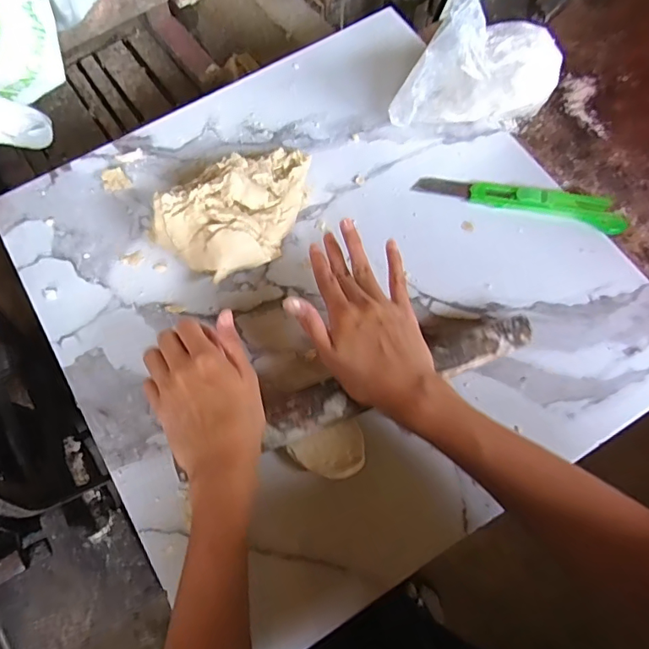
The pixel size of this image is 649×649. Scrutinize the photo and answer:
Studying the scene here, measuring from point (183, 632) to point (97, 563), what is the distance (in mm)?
362

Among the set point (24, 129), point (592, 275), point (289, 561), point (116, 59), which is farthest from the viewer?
point (116, 59)

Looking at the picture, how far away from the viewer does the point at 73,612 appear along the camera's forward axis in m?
0.557

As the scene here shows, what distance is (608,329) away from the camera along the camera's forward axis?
0.463m

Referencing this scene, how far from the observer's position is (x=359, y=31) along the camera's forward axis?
0.569 meters

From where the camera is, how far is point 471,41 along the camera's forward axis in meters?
0.437

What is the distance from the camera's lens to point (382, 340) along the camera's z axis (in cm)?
37.6

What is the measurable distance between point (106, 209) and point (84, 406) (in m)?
0.197

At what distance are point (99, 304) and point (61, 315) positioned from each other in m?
0.035

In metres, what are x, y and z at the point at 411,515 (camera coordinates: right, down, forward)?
(0.068, 0.152, 0.400)

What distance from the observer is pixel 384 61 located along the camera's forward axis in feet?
1.803

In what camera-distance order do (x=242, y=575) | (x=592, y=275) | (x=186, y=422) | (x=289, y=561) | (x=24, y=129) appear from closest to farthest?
(x=242, y=575)
(x=186, y=422)
(x=289, y=561)
(x=592, y=275)
(x=24, y=129)

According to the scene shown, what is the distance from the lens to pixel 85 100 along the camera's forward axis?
99.6 centimetres

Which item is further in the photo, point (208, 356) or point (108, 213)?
point (108, 213)

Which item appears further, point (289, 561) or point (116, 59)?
point (116, 59)

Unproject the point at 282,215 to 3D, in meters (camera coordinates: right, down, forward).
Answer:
(-0.039, -0.098, 0.446)

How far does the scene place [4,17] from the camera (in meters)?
0.712

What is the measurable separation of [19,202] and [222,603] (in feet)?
1.391

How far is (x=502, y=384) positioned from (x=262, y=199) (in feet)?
0.866

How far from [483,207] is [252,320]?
248 millimetres

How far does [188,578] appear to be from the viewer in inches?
11.76

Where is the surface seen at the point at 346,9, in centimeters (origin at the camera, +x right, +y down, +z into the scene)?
(3.8, -56.8, 90.4)

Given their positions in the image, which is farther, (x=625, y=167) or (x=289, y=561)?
(x=625, y=167)
